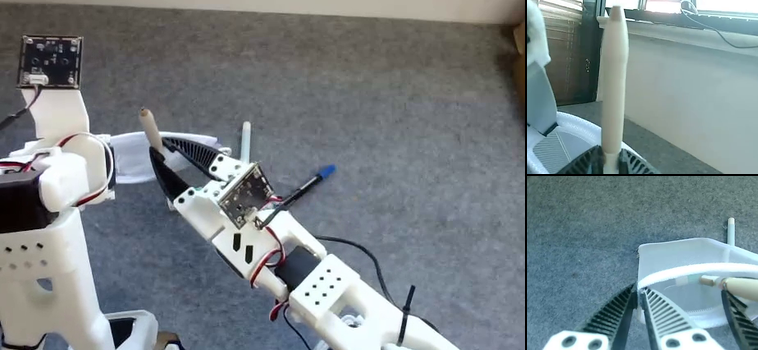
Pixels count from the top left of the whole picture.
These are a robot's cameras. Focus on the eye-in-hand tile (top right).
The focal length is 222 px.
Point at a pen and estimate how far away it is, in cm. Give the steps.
Location: (613, 76)
Edges: (602, 102), (624, 104)
Span in pixels = √((624 - 602)² + (104 - 102)²) = 22 px
Physical span ≈ 1.1 cm
Distance from the camera = focal length · physical span / span in pixels = 222 · 1.1 / 22 = 11.1 cm
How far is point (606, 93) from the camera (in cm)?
10.8
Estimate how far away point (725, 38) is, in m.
0.38
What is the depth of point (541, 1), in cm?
58.4
